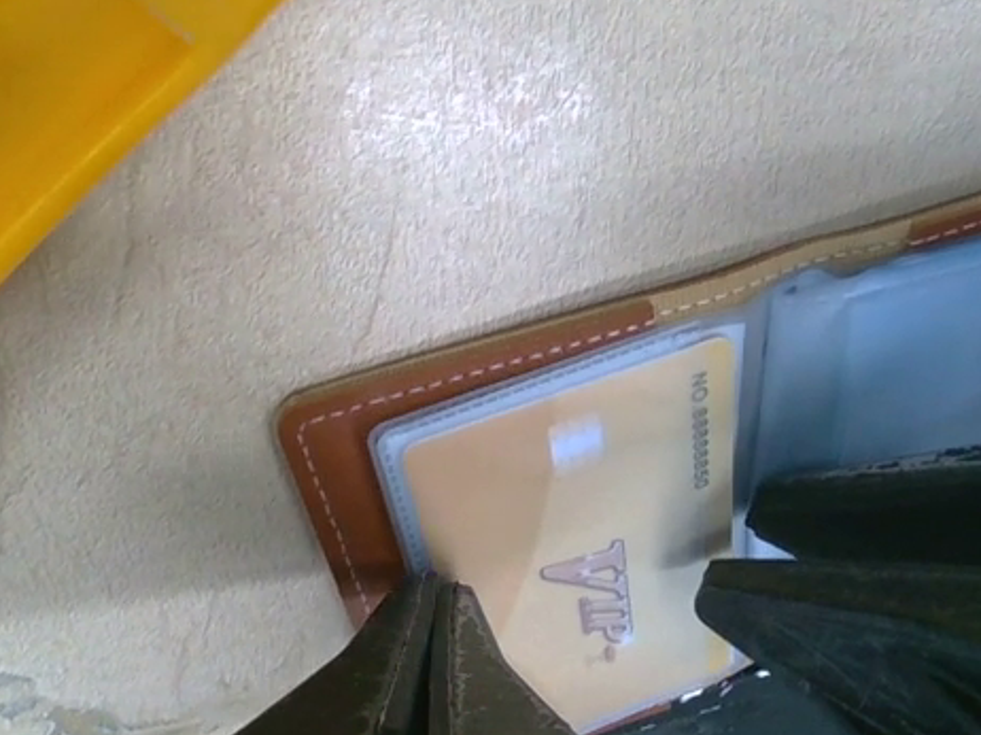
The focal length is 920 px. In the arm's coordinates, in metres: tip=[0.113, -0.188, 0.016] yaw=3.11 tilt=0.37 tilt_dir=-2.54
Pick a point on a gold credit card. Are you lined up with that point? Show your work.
Gold credit card: pixel (574, 491)
Going straight down, the gripper lands at: (418, 550)
Gap right in the image ≈ 0.024 m
Gap up in the image ≈ 0.014 m
Image right, in the arm's axes = (cos(yaw), sin(yaw)) = (cos(3.11), sin(3.11)) = (-1.000, 0.032)
Image up, in the arm's axes = (-sin(yaw), cos(yaw)) = (-0.032, -1.000)
Move = gap right · image right + gap up · image up = 0.024 · (-1.000, 0.032) + 0.014 · (-0.032, -1.000) = (-0.024, -0.013) m
Target = tip + move = (0.113, -0.188) + (-0.024, -0.013) = (0.089, -0.201) m
Length of the move = √((-0.024)² + (-0.013)²) = 0.027 m
Lined up (within 0.02 m)? 0.027 ≥ 0.02, so no
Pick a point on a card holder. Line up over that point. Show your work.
Card holder: pixel (330, 419)
Going straight down, the gripper lands at: (418, 550)
Gap right in the image ≈ -0.014 m
Gap up in the image ≈ 0.033 m
Image right, in the arm's axes = (cos(yaw), sin(yaw)) = (cos(3.11), sin(3.11)) = (-1.000, 0.032)
Image up, in the arm's axes = (-sin(yaw), cos(yaw)) = (-0.032, -1.000)
Move = gap right · image right + gap up · image up = -0.014 · (-1.000, 0.032) + 0.033 · (-0.032, -1.000) = (0.013, -0.033) m
Target = tip + move = (0.113, -0.188) + (0.013, -0.033) = (0.126, -0.221) m
Length of the move = √(0.013² + (-0.033)²) = 0.035 m
Lined up already (within 0.02 m)? 0.035 ≥ 0.02, so no
